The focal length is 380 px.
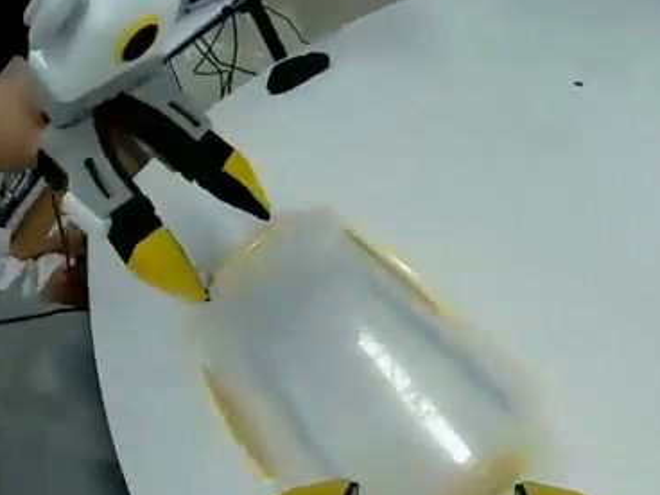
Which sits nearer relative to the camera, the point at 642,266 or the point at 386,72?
the point at 642,266

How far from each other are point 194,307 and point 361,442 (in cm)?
20.1

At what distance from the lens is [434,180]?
299 mm

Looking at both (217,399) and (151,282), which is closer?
(151,282)

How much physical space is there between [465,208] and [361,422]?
0.170 meters

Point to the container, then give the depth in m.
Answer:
[357, 377], 0.225 m

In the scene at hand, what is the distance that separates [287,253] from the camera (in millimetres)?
315

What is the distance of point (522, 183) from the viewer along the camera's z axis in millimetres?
262

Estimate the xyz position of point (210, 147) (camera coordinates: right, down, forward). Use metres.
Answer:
(-0.077, -0.062, 0.223)

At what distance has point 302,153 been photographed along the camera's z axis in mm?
400

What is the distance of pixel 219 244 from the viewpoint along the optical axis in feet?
1.199

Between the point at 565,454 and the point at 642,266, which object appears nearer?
the point at 565,454

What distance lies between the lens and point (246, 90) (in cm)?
60.8

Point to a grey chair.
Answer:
(13, 454)

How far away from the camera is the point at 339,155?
0.371 metres

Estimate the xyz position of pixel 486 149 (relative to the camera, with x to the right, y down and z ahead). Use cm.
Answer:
(13.1, -8.8, 29.9)

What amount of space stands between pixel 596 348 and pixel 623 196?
13.0 centimetres

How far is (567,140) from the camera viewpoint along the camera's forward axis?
0.272 meters

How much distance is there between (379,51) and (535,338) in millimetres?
475
